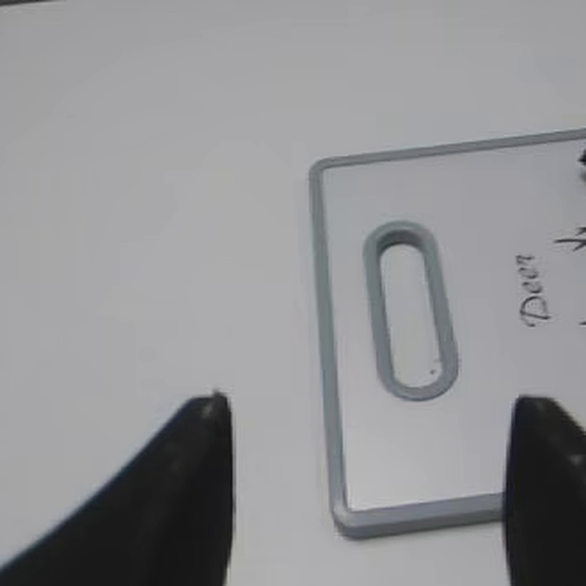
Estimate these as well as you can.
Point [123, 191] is 0 mm above the table.
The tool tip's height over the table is 262 mm.
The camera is 374 mm above the table.
